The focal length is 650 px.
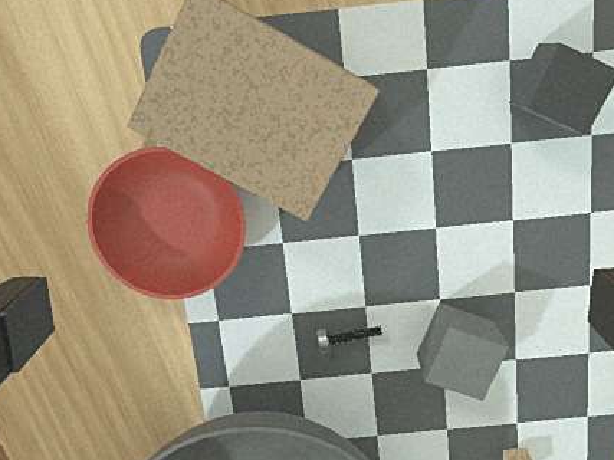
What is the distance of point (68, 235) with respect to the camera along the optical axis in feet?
1.386

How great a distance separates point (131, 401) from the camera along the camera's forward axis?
454mm

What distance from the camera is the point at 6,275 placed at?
1.414 feet

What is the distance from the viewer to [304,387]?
446 mm

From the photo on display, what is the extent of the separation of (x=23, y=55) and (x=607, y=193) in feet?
1.207

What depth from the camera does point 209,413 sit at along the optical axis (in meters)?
0.454

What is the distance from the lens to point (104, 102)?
39.9 centimetres

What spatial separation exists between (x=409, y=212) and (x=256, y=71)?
143mm

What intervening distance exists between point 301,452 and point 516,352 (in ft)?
0.544

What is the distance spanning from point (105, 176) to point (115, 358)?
0.136 metres

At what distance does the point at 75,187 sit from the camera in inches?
16.30

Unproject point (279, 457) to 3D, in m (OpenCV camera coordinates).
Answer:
(-0.019, 0.162, 0.457)

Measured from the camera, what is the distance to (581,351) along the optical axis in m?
0.433

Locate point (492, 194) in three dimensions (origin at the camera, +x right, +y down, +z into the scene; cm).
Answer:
(11.8, -2.2, 40.6)
